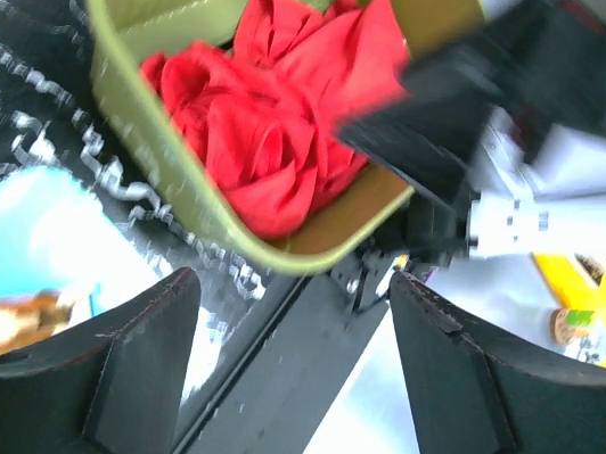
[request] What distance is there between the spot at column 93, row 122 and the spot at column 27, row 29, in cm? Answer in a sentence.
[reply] Measured in 3D, the distance from the spot at column 93, row 122 to the spot at column 27, row 29 is 9.6 cm.
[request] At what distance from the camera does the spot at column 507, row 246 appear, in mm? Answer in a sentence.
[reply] The camera is separated from the spot at column 507, row 246 by 438 mm.
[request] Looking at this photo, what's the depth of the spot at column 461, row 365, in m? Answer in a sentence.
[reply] The distance between the lens and the spot at column 461, row 365 is 0.085 m.
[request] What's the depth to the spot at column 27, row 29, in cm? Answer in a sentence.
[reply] The spot at column 27, row 29 sits 39.2 cm from the camera.
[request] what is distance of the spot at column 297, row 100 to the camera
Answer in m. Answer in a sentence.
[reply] The spot at column 297, row 100 lies at roughly 0.413 m from the camera.
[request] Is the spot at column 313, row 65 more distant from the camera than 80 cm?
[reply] nope
